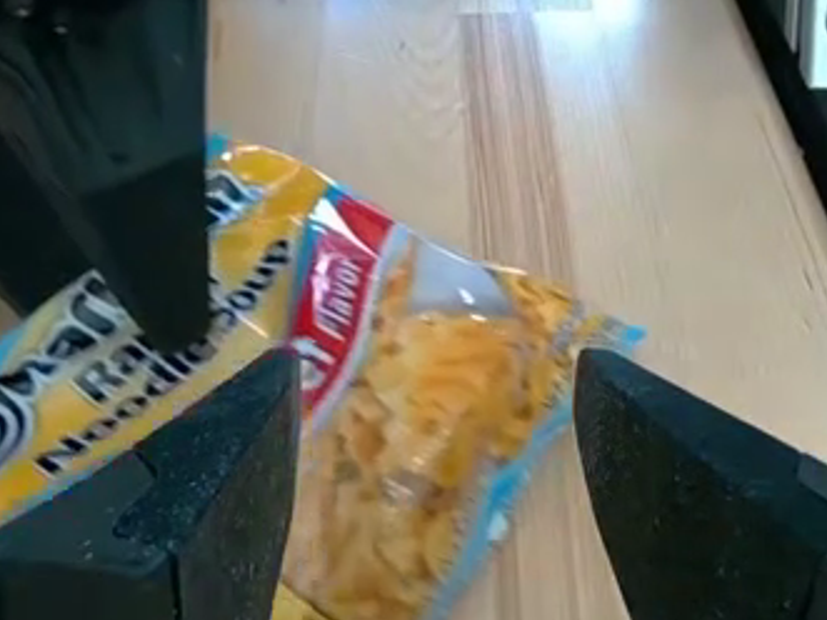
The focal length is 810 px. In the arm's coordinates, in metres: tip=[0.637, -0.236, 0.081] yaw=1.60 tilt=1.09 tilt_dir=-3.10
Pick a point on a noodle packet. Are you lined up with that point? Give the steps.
Noodle packet: pixel (438, 341)
Going straight down, the gripper lands at: (419, 546)
Error right in the picture ≈ 0.005 m
Error up in the picture ≈ 0.039 m
Picture right, in the arm's axes = (cos(yaw), sin(yaw)) = (cos(1.60), sin(1.60)) = (-0.029, 1.000)
Picture up, in the arm's axes = (-sin(yaw), cos(yaw)) = (-1.000, -0.029)
Move = error right × picture right + error up × picture up = 0.005 × (-0.029, 1.000) + 0.039 × (-1.000, -0.029) = (-0.039, 0.004) m
Target = tip + move = (0.637, -0.236) + (-0.039, 0.004) = (0.598, -0.232) m
Distance to move = √((-0.039)² + 0.004²) = 0.039 m
Lined up (within 0.02 m)? 0.039 ≥ 0.02, so no
